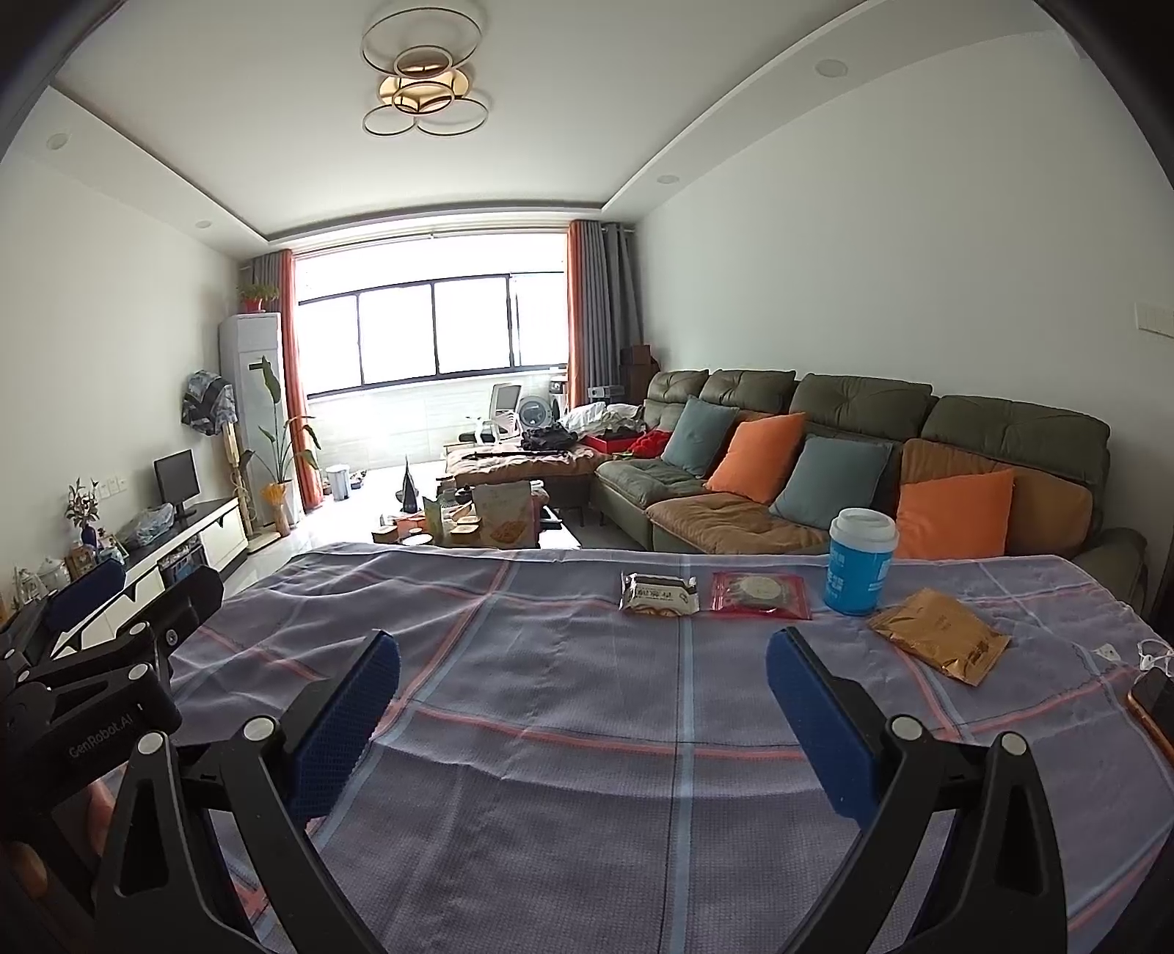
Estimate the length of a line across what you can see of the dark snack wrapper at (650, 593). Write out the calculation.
True size ≈ 6.0 cm
Opposite edges: (622, 591), (698, 598)
Size in pixels = √((698 - 622)² + (598 - 591)²) = 76 px
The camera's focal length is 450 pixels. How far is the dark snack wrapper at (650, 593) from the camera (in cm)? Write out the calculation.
Depth = focal length × true size / size in pixels = 450 × 6.0 / 76 = 35.5 cm
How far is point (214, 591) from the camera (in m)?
0.114
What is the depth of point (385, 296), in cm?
408.7
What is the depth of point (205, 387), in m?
2.093
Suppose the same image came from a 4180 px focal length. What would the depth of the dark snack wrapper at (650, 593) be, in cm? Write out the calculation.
Depth = focal length × true size / size in pixels = 4180 × 6.0 / 76 = 330.0 cm
